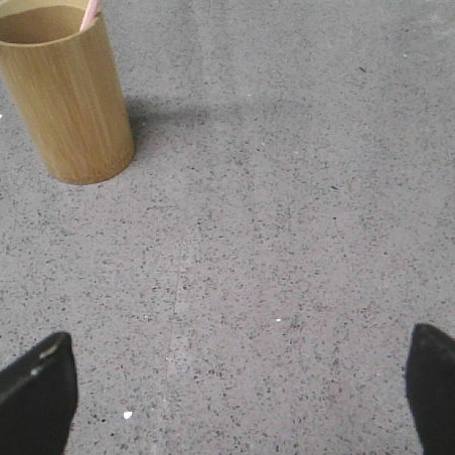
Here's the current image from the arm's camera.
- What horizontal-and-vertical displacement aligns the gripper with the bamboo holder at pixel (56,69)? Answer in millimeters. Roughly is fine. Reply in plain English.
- Go 127 millimeters left and 54 millimeters up.
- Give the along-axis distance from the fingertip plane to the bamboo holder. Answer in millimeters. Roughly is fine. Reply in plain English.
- About 250 millimeters along the axis.
